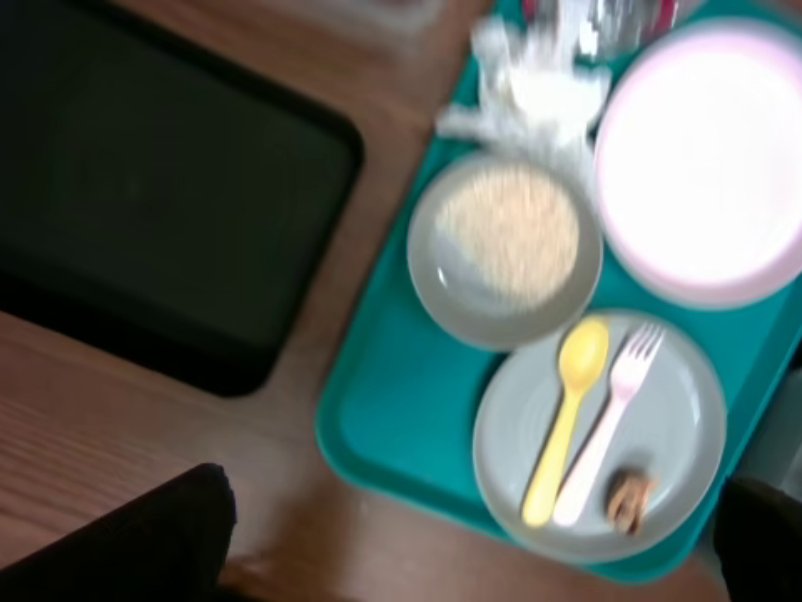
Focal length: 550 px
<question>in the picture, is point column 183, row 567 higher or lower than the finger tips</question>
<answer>lower</answer>
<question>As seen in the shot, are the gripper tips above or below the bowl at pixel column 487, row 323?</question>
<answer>below</answer>
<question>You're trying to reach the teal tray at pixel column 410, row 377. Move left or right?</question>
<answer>left</answer>
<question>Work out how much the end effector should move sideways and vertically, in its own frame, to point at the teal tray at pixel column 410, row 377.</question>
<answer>left 46 millimetres; down 144 millimetres</answer>
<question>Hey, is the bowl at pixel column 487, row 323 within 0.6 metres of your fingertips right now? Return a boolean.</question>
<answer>true</answer>
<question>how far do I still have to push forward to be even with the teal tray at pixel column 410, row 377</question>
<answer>251 millimetres</answer>
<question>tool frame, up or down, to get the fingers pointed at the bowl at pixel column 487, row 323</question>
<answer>down</answer>
